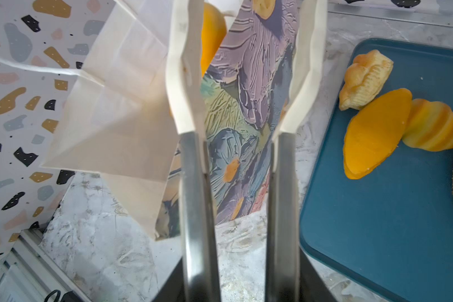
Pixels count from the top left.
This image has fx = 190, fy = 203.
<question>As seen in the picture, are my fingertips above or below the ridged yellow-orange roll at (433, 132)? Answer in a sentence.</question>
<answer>The fingertips appear below the ridged yellow-orange roll at (433, 132) in the picture.</answer>
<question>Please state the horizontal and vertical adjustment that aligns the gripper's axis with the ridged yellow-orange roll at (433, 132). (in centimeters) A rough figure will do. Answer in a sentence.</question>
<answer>To center the ridged yellow-orange roll at (433, 132) on the tool axis, the gripper moves 27 centimeters right and 3 centimeters down.</answer>
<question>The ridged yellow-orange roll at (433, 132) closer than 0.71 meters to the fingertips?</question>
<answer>yes</answer>
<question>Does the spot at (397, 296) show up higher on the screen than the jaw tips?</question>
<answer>No.</answer>
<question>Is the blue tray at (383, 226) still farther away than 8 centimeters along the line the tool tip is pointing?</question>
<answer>yes</answer>
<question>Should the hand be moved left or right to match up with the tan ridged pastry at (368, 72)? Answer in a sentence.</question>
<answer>Aligning the TCP with the tan ridged pastry at (368, 72) requires a shift to the right.</answer>
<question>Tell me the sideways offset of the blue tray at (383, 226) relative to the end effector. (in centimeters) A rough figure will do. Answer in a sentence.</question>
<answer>The lateral move that lines the hand up with the blue tray at (383, 226) is 21 centimeters right.</answer>
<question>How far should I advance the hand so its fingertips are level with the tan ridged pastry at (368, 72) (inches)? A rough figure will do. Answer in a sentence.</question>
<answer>Ignoring sideways offset, the tan ridged pastry at (368, 72) is ahead of the fingertips along the tool axis by 8 inches.</answer>
